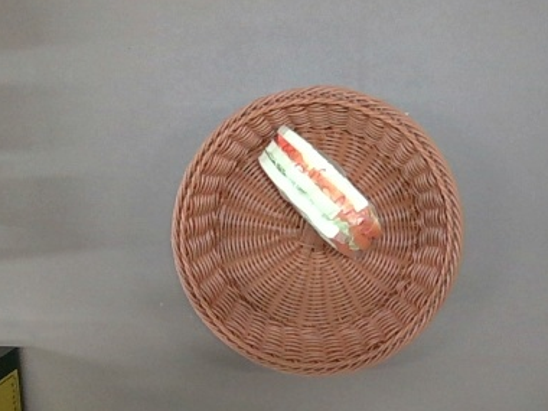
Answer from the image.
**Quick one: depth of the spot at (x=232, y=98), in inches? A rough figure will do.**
roughly 24 inches

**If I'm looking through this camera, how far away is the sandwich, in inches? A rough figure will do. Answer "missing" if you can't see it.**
roughly 20 inches

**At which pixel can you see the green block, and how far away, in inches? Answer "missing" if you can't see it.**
missing

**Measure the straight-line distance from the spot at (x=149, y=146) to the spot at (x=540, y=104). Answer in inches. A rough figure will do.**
roughly 17 inches

